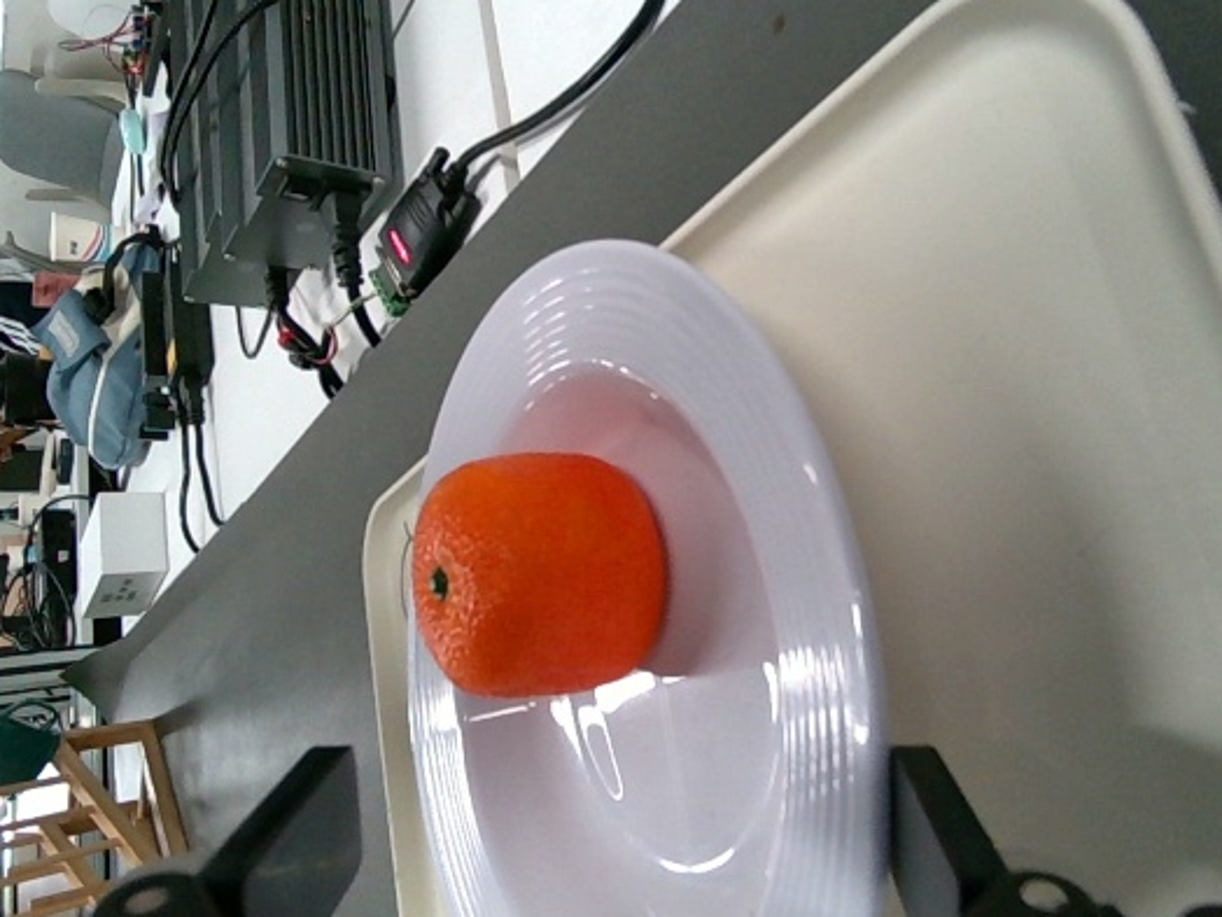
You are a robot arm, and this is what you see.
Direction in the image for moving the plate seen at column 661, row 841 to the orange seen at column 542, row 565? Answer up or down.
Up
Is the orange seen at column 542, row 565 over 0.03 meters wide? Answer yes or no.
Yes
